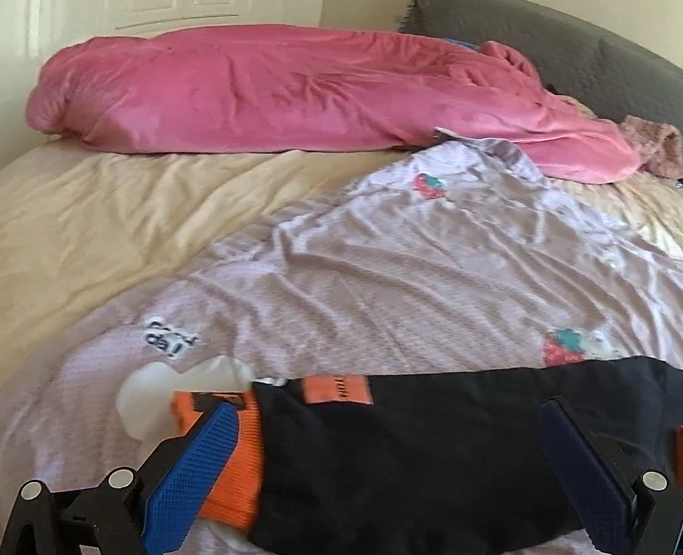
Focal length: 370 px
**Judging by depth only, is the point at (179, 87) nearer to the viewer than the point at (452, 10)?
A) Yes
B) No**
A) Yes

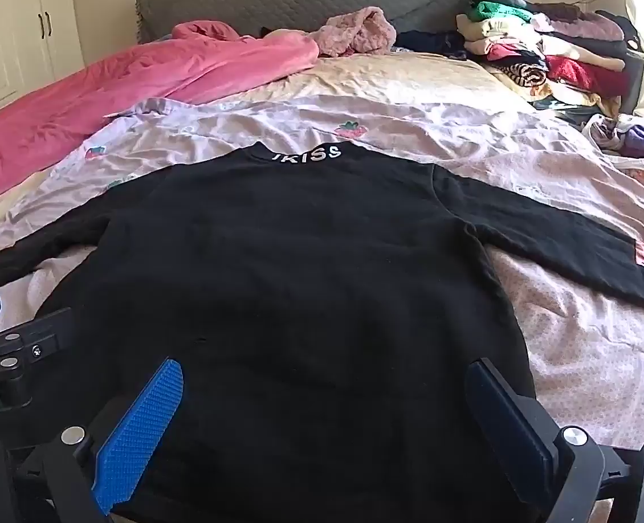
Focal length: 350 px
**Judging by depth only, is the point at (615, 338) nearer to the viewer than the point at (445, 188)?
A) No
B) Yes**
B) Yes

